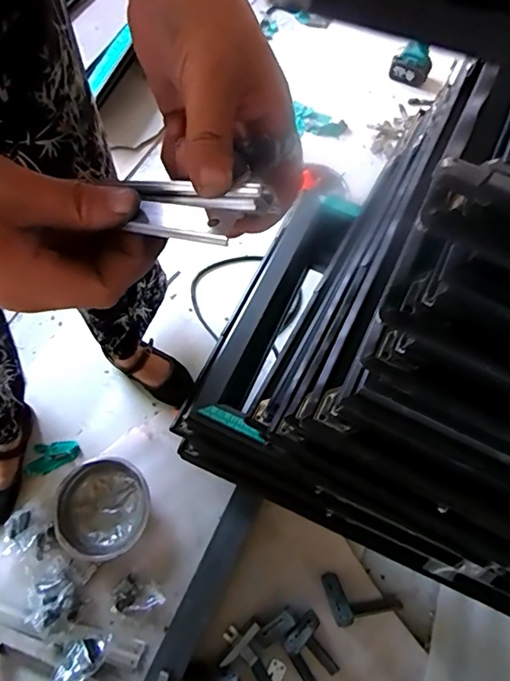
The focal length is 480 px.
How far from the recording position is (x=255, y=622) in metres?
0.893

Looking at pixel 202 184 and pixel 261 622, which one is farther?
pixel 261 622

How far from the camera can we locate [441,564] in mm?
764

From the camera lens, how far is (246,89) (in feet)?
0.740

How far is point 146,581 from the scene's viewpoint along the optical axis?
3.020 feet

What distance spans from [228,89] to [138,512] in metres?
0.939

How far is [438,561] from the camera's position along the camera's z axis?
0.763m

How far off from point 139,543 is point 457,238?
0.941 meters

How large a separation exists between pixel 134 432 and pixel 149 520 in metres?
0.186

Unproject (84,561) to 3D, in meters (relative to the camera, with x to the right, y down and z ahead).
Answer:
(-0.326, 0.423, 0.912)

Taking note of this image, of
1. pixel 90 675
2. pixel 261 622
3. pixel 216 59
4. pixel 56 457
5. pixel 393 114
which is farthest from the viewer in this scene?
pixel 393 114

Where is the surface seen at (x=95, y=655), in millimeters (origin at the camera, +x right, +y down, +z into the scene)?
(-280, 554, 840)

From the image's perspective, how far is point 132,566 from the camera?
93.4cm

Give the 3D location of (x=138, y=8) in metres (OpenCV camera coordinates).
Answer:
(-0.058, -0.164, 0.234)

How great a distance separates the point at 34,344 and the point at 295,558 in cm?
76.0

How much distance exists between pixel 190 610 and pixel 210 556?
3.63 inches

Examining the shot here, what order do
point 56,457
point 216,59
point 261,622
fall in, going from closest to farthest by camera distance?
point 216,59 → point 261,622 → point 56,457

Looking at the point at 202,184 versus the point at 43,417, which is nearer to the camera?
the point at 202,184

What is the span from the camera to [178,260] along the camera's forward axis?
4.081ft

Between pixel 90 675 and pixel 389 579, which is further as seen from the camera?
pixel 389 579

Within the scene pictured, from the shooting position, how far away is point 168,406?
3.535 ft

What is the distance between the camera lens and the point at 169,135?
250mm

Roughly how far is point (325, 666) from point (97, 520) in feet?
1.669
